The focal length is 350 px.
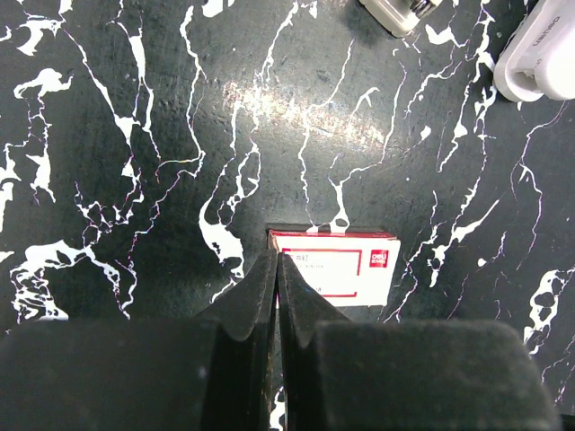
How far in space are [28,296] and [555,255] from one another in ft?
1.002

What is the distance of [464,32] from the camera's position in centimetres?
17.9

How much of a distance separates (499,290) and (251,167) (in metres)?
0.178

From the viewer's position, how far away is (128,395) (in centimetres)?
3.3

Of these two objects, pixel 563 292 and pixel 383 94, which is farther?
pixel 563 292

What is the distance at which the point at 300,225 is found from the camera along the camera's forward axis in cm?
18.6

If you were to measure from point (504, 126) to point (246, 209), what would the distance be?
0.498ft

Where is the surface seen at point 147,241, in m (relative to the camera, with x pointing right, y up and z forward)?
(-0.065, -0.011, 0.172)

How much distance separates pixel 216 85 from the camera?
0.162 meters

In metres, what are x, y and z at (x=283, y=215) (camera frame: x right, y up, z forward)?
(0.001, 0.001, 0.183)

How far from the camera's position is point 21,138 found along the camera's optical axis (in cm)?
15.1

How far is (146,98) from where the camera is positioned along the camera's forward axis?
15.7 cm

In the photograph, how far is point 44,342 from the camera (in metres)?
0.037

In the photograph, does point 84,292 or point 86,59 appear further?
point 84,292

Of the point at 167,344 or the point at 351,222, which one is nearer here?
the point at 167,344

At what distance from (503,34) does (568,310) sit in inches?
7.38

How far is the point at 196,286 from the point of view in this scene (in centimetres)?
18.3

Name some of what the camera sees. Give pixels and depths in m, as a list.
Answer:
- red-and-white box (334, 274): 0.183 m
